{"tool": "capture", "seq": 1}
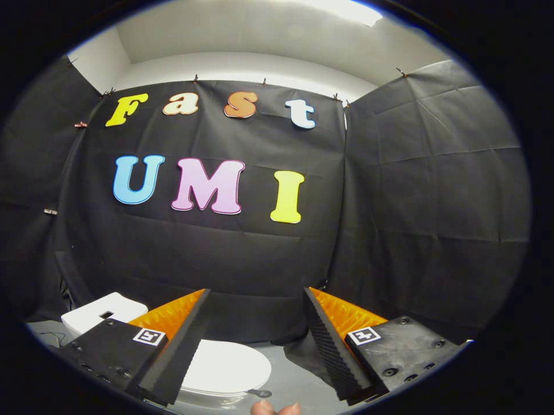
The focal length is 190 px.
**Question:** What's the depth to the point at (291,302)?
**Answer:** Approximately 960 mm.

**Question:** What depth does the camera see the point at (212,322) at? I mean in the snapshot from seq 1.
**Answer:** About 852 mm from the camera.

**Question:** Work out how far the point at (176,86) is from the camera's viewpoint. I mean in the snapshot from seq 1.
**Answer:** The depth is 862 mm.

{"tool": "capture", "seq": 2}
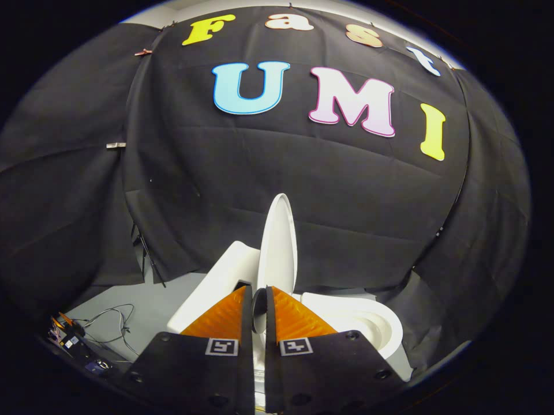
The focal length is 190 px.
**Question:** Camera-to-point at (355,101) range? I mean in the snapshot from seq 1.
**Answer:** The camera is 1000 mm from the point at (355,101).

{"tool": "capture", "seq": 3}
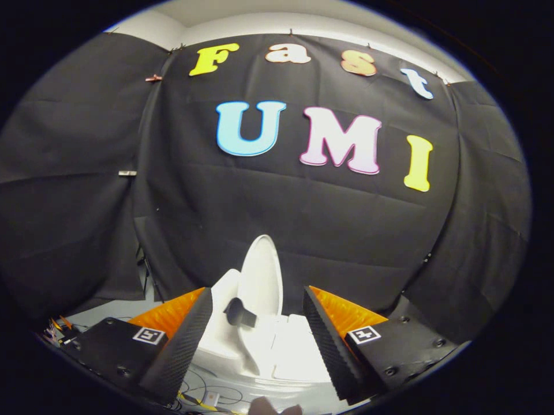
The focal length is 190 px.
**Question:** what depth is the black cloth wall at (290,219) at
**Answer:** Depth: 899 mm.

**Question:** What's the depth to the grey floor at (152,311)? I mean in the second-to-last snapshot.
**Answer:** About 916 mm.

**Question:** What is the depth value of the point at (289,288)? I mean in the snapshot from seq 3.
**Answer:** Around 1003 mm.

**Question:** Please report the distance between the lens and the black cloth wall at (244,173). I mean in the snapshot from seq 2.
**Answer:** 815 mm from the camera.

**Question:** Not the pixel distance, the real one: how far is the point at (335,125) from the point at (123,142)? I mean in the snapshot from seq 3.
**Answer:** Approximately 1123 mm.

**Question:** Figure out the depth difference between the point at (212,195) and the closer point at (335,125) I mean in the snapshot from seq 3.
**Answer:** 163 mm, approximately.

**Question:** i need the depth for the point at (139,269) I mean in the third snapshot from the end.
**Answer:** Depth: 785 mm.

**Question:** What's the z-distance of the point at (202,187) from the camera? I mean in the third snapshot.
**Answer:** Maybe 901 mm.

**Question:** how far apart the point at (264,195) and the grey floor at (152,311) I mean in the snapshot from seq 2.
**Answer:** I get 1274 mm.

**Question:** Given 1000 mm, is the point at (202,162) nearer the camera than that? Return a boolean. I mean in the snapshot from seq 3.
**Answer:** True

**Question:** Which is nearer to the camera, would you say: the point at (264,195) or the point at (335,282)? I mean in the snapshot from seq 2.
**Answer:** The point at (264,195).

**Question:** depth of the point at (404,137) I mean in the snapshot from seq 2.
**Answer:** It's roughly 622 mm from the lens.

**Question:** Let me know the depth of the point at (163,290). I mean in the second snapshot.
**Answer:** Around 1140 mm.

